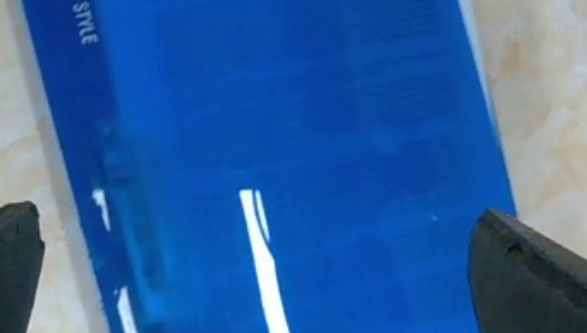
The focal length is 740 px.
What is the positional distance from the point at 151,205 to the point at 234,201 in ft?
0.14

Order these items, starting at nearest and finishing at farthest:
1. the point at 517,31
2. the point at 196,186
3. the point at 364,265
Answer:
the point at 196,186 < the point at 364,265 < the point at 517,31

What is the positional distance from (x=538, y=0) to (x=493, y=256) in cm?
36.1

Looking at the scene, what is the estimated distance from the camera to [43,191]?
0.34 m

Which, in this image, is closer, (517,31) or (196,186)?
(196,186)

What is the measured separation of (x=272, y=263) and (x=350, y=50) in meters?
0.12

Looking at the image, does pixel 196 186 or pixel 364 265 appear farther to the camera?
pixel 364 265

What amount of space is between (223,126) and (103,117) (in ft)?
0.20

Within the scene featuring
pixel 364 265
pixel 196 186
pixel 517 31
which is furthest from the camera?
pixel 517 31

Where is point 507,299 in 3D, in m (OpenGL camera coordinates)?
(0.036, -0.022, -0.129)

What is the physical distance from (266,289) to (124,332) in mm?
76

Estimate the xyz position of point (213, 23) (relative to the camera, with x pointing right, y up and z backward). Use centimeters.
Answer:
(-4.1, 7.4, -37.7)

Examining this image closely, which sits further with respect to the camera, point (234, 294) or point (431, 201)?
point (431, 201)

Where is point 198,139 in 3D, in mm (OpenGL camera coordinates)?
(-49, 14, -374)

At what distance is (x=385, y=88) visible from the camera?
41.3 cm

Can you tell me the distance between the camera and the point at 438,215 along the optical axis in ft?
1.39

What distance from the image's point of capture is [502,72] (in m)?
0.45

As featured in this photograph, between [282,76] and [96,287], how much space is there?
5.61 inches

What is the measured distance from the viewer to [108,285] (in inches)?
13.98

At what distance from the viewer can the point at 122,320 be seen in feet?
1.17

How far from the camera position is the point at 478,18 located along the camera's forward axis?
0.44 metres

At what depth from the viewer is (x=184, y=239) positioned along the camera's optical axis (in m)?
0.37

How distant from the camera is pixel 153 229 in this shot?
364mm
